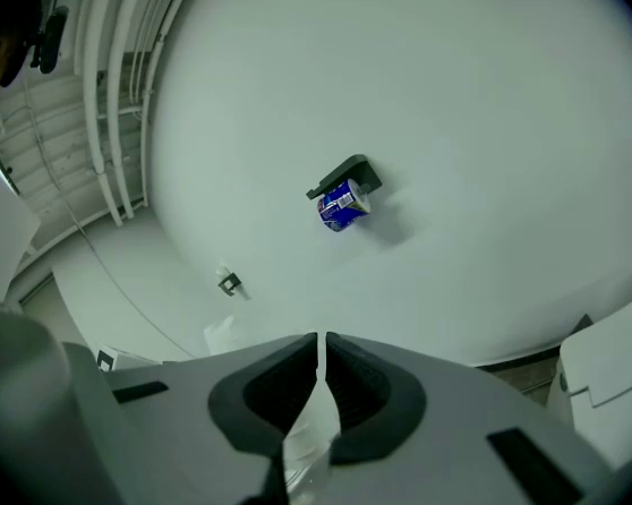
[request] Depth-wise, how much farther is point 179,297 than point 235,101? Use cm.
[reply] 127.0 centimeters
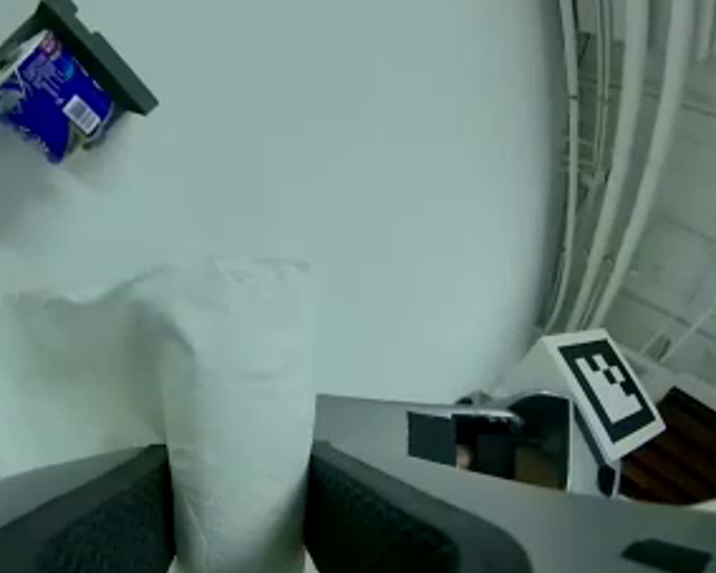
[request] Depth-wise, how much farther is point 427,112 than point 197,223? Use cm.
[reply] 35.8 centimeters
